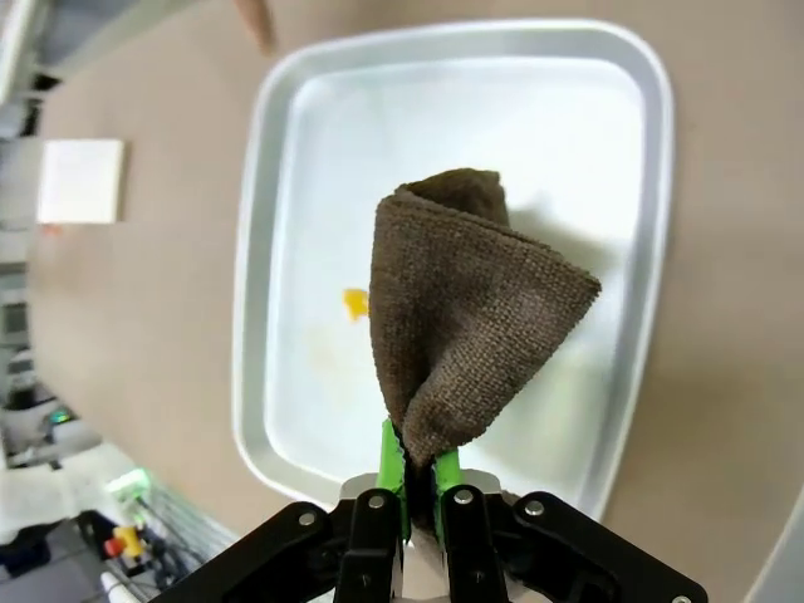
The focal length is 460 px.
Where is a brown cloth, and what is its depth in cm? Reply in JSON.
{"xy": [475, 302], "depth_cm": 11.7}
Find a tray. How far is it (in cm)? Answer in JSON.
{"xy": [559, 106], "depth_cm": 23.0}
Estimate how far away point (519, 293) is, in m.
0.111
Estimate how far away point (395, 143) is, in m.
0.283
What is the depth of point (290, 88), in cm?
31.1
